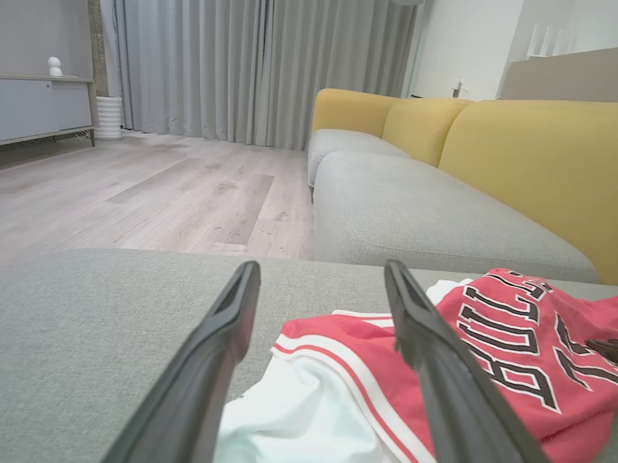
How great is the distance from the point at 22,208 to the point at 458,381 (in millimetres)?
1771

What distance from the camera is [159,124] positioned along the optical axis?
3.448 metres

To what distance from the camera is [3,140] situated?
1690mm

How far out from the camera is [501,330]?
232mm

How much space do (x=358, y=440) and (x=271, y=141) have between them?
3.588m

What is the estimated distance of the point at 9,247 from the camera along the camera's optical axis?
103.4cm

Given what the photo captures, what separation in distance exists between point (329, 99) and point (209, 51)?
148.2 cm

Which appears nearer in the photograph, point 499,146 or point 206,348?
point 206,348

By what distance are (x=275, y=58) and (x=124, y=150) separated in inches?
68.66

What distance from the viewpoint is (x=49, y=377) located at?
0.206 m

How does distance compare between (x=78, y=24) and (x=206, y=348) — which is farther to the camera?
(x=78, y=24)

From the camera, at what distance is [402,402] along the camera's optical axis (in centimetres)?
18.2

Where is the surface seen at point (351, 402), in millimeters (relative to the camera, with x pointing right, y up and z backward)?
(24, -99, -176)

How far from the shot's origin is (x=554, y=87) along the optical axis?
4.201 feet

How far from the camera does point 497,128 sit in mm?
1146

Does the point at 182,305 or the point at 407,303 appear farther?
the point at 182,305

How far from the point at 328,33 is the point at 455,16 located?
1.336m

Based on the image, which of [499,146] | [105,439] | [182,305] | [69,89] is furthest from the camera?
[69,89]

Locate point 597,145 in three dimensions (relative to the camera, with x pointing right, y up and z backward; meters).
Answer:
(0.697, 0.209, -0.722)

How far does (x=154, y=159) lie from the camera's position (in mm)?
2369

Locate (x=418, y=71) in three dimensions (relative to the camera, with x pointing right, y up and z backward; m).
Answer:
(1.010, 1.475, -2.895)

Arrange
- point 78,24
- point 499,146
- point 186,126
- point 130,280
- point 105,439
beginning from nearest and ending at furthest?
point 105,439, point 130,280, point 499,146, point 78,24, point 186,126

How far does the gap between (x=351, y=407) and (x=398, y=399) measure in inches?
1.22
